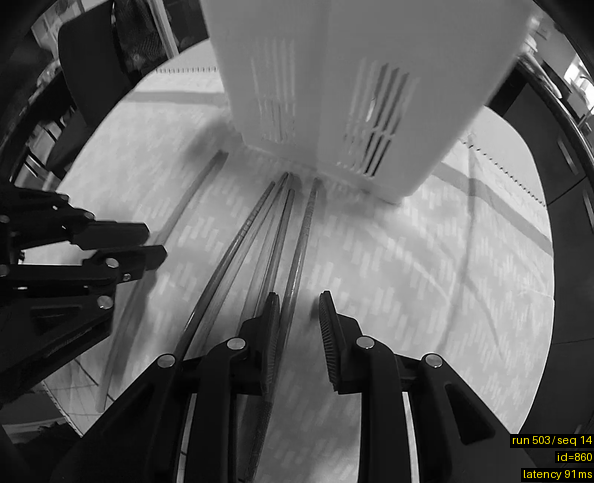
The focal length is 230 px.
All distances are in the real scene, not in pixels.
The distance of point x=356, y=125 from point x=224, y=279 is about 11.5 centimetres.
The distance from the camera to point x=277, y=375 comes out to 11.6 centimetres.
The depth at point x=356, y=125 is 10.2 centimetres.
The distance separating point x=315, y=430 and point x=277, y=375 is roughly 4.6 centimetres.
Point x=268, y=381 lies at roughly 6.7 centimetres from the camera.
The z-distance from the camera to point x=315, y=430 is 10.6 centimetres.
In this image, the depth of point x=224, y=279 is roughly 13.4 centimetres.
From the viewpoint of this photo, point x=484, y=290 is 12.9 centimetres away.
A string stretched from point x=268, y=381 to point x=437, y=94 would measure 12.4 centimetres.
